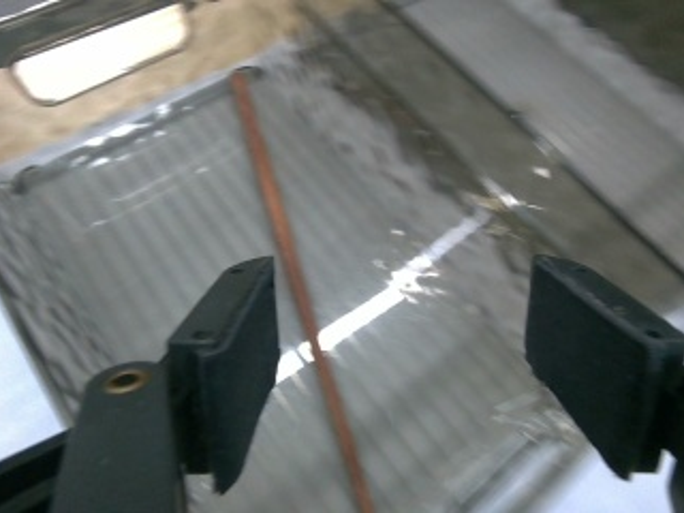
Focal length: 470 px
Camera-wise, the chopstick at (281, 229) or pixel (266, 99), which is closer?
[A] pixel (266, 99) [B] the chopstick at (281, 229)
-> [B] the chopstick at (281, 229)
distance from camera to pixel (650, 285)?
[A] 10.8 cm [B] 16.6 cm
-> [B] 16.6 cm
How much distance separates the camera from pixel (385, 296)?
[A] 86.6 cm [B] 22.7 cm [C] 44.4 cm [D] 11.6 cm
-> [B] 22.7 cm
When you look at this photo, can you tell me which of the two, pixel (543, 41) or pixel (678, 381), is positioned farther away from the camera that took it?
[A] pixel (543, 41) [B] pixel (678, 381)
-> [A] pixel (543, 41)
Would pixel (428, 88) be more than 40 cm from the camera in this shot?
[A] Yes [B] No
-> [B] No
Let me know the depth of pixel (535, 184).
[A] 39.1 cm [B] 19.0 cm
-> [B] 19.0 cm
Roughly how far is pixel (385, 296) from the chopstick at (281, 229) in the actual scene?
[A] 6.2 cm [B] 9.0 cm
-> [A] 6.2 cm
